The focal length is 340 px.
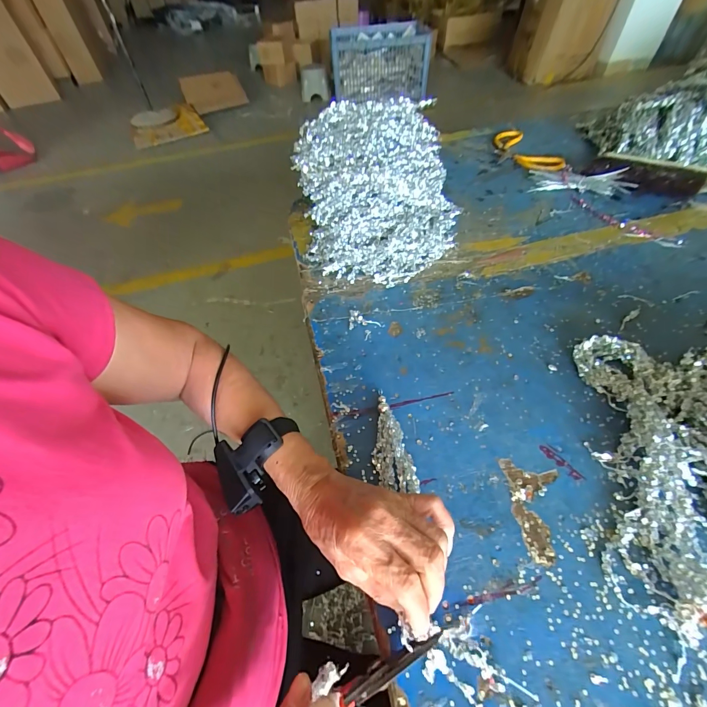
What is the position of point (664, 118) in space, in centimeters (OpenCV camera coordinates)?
(54.4, -41.1, 58.8)

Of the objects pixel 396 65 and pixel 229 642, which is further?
pixel 396 65

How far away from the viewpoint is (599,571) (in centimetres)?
26.5

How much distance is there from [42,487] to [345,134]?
48.6 centimetres

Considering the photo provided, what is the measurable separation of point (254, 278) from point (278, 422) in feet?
4.446

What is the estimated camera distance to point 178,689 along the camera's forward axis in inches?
8.66

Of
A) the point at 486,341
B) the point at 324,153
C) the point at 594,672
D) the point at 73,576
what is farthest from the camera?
the point at 324,153

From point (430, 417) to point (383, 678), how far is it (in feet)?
0.679

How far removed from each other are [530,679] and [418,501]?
0.435 feet

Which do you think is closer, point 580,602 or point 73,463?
point 73,463

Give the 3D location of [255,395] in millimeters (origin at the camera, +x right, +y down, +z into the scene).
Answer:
(-102, 44, 349)

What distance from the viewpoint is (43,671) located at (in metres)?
0.143

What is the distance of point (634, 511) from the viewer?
0.281 m

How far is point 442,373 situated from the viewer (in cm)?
38.7

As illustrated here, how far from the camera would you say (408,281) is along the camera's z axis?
485 millimetres

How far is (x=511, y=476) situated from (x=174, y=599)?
289mm

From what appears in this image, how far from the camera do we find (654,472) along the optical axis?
0.285 meters

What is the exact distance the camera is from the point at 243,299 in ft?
5.041

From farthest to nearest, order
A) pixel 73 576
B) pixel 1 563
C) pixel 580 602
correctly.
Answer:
pixel 580 602 > pixel 73 576 > pixel 1 563

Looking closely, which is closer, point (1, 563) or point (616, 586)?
point (1, 563)

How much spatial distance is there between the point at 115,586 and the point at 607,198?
0.807 m

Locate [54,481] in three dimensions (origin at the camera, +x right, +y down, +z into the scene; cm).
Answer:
(-14.4, 6.1, 16.2)

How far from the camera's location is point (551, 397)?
1.185 ft
